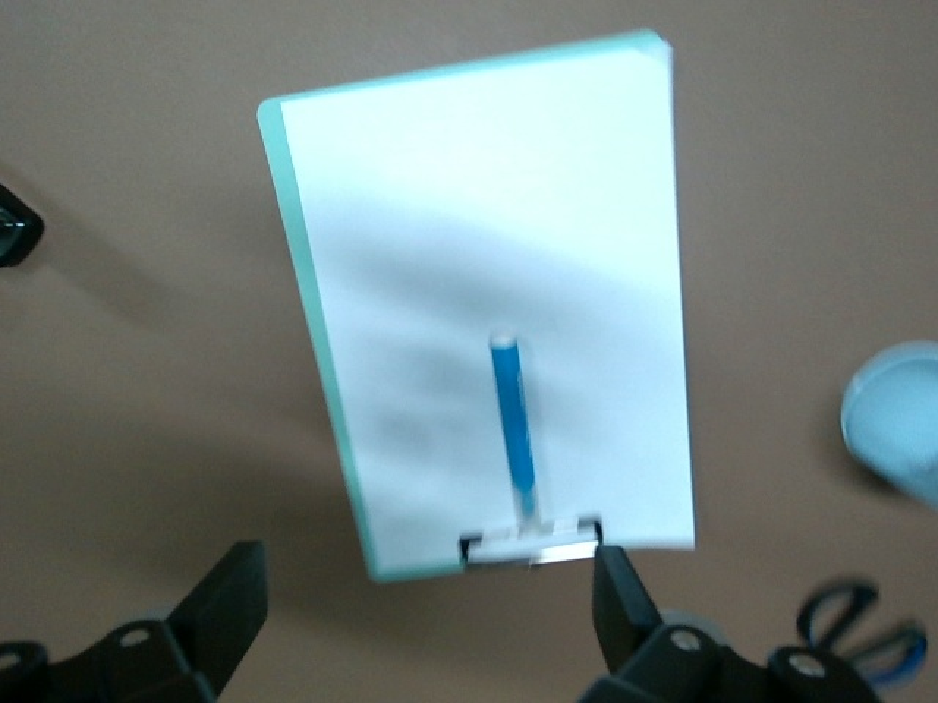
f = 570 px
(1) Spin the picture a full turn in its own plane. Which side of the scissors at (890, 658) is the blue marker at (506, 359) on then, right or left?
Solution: left
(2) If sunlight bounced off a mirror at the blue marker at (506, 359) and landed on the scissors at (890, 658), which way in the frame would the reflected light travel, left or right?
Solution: right
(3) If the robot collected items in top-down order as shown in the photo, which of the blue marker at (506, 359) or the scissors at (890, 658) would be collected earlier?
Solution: the blue marker
